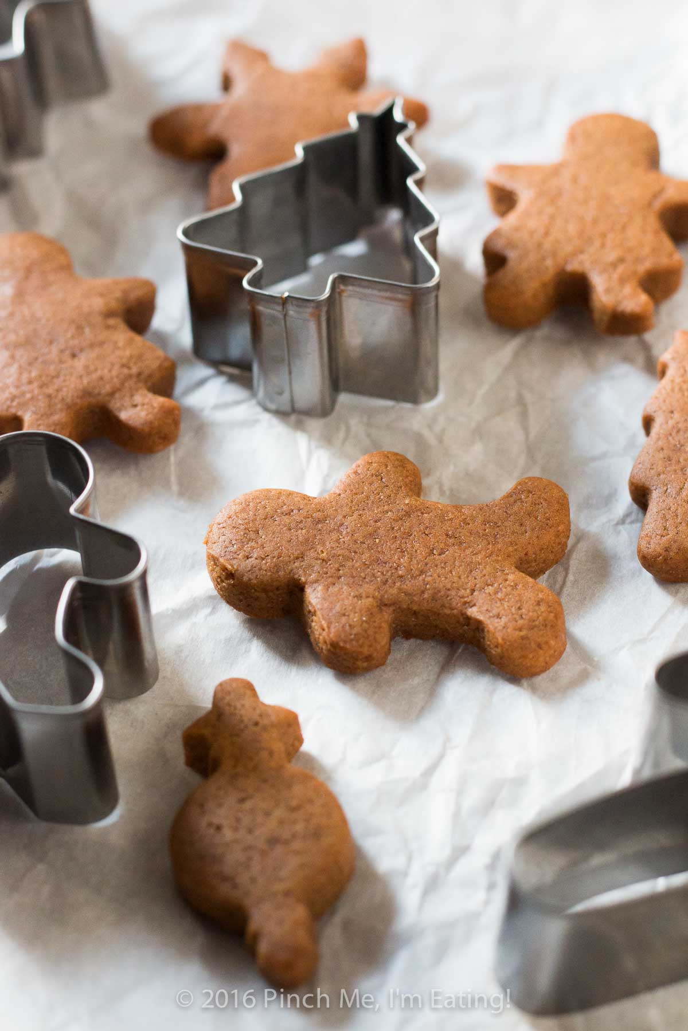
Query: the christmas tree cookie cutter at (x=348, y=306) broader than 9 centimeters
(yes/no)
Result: No
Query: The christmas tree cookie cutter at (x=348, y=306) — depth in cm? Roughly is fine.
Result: I'd estimate 30 centimeters.
